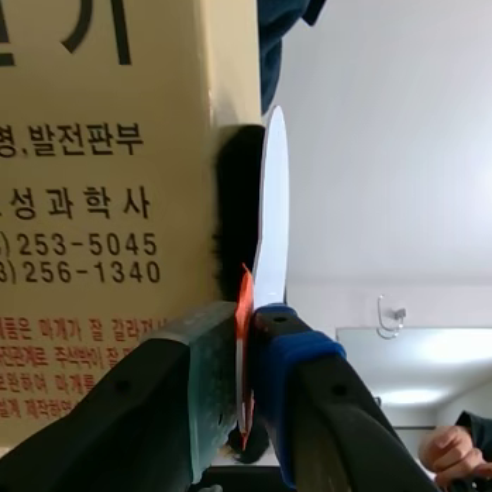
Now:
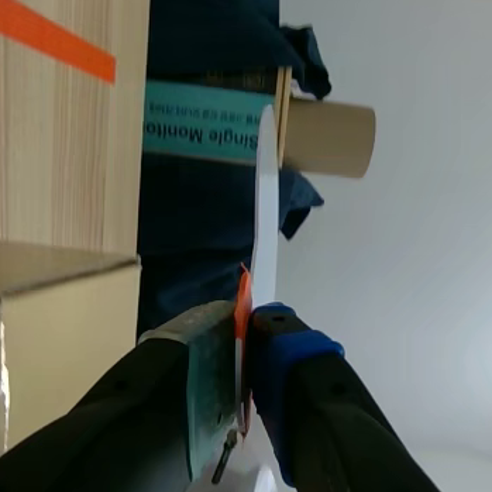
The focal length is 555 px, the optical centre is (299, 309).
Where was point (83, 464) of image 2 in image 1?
on the gripper
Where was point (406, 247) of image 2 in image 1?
[413, 57]
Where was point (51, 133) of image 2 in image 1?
out of view
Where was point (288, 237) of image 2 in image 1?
[312, 21]
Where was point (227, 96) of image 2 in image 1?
out of view
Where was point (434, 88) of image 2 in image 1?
out of view
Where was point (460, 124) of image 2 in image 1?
out of view
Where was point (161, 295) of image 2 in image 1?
hidden
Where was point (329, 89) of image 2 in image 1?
out of view
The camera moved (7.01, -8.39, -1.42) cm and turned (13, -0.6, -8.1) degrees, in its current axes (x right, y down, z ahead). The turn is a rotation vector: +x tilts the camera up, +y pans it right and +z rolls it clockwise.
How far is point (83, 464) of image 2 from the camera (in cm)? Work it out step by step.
Match in image 1: it moves with the camera, so can't triangulate
Estimated depth ~ 6.9 cm
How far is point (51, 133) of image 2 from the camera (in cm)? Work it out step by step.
Match in image 1: out of view, so can't triangulate
Estimated depth ~ 33.4 cm
